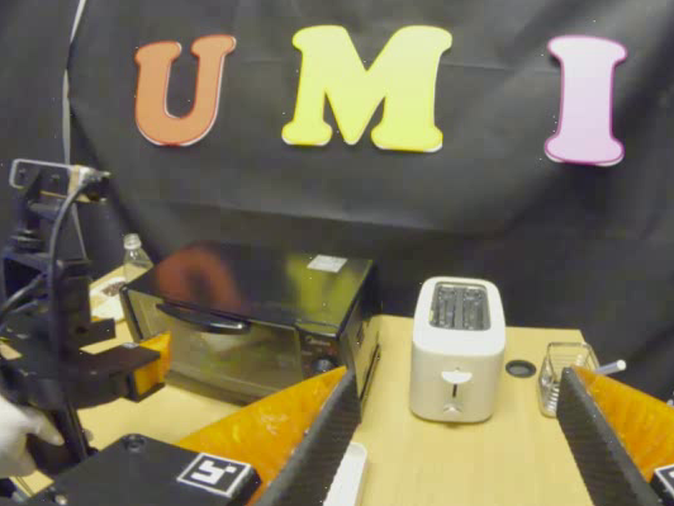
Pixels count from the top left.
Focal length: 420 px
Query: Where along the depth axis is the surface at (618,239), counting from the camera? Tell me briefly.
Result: The surface at (618,239) is at a depth of 27.7 inches.
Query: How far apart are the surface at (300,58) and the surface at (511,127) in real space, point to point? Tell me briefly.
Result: The Euclidean distance from the surface at (300,58) to the surface at (511,127) measures 19.5 inches.
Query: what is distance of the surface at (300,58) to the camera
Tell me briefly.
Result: In camera coordinates, the surface at (300,58) has a depth of 32.3 inches.
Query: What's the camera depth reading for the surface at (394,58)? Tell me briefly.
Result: The distance between the lens and the surface at (394,58) is 29.9 inches.
